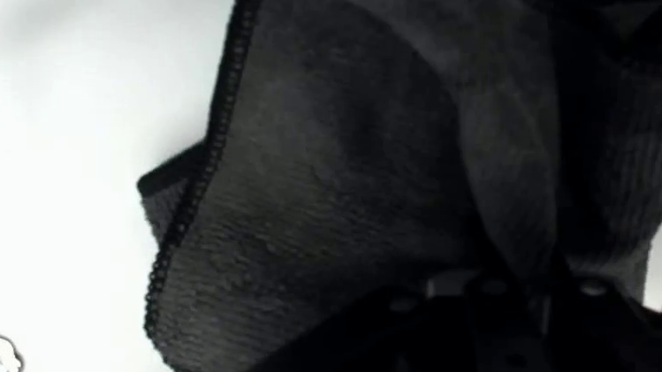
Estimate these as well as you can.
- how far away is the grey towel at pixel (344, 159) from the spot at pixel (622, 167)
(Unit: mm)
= 56
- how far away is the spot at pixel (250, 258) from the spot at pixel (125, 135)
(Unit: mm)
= 81
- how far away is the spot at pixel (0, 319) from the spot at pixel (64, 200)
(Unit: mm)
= 45
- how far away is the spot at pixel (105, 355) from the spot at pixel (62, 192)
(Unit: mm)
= 56
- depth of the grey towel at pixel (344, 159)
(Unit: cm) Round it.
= 14
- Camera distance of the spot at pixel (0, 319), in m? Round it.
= 0.21
